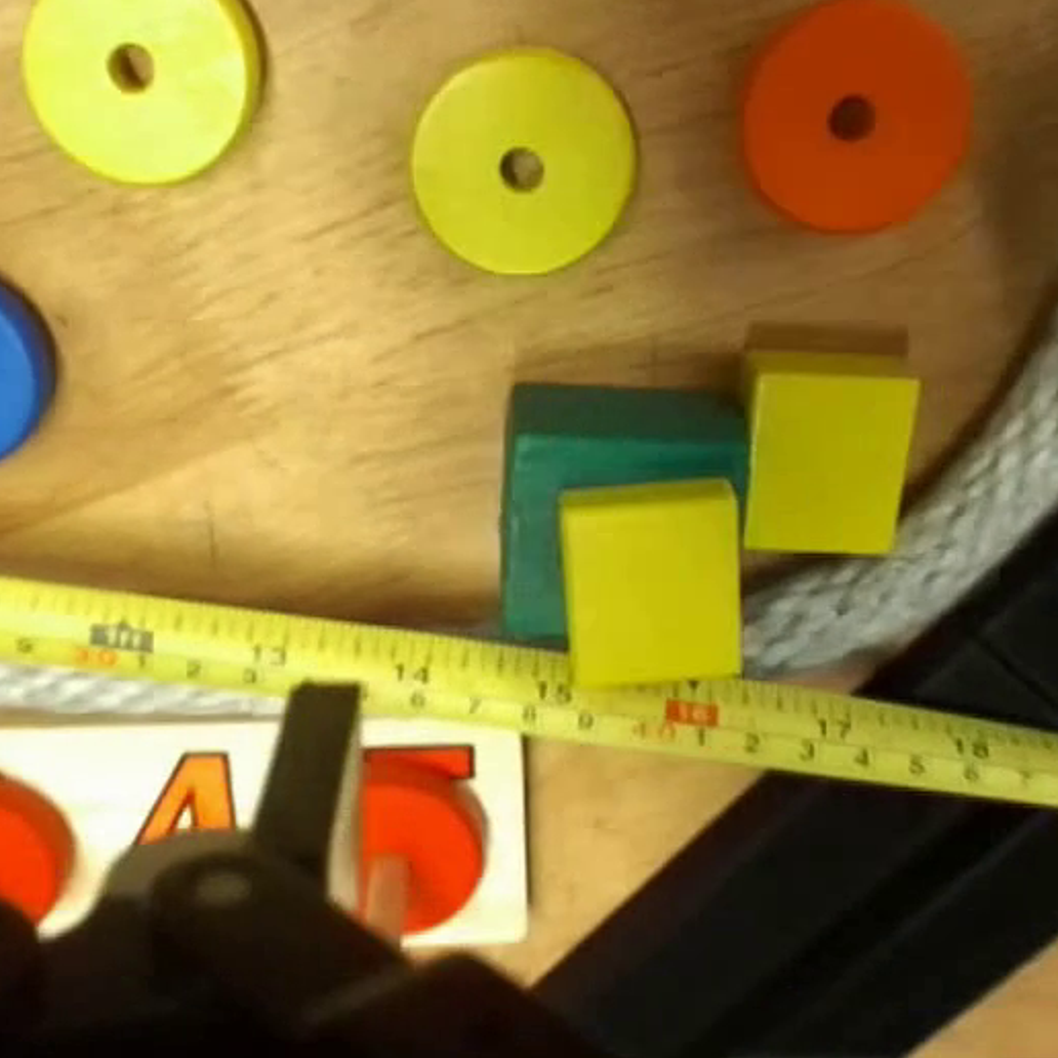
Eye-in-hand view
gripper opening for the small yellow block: 2.8 cm.
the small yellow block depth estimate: 24.1 cm.
